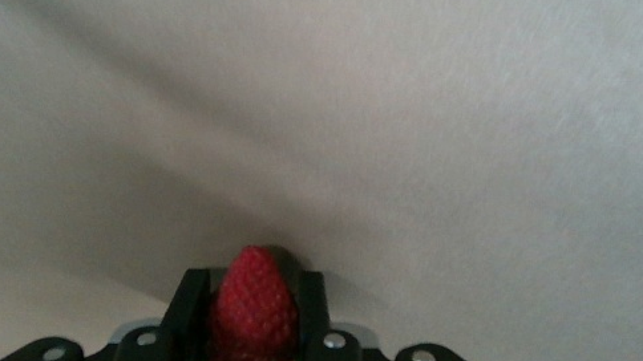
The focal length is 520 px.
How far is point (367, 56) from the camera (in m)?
0.14
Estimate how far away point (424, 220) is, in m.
0.15
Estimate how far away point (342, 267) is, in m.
0.16
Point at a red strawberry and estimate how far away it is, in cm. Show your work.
Position in the image: (253, 319)
Opposite edges: (209, 317), (296, 317)
Size in pixels = 296 - 209 = 87 px
True size ≈ 2.3 cm
Depth = focal length × true size / size in pixels = 520 × 2.3 / 87 = 13.7 cm
